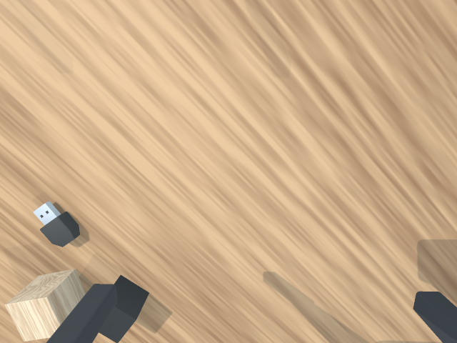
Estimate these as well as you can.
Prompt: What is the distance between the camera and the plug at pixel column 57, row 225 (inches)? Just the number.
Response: 7.0

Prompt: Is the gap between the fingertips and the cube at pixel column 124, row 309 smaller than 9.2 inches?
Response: Yes

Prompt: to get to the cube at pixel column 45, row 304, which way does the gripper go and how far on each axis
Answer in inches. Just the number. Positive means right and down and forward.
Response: (-5.2, 2.4, 2.5)

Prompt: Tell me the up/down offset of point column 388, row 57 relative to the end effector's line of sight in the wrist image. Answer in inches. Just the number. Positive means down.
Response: -3.6

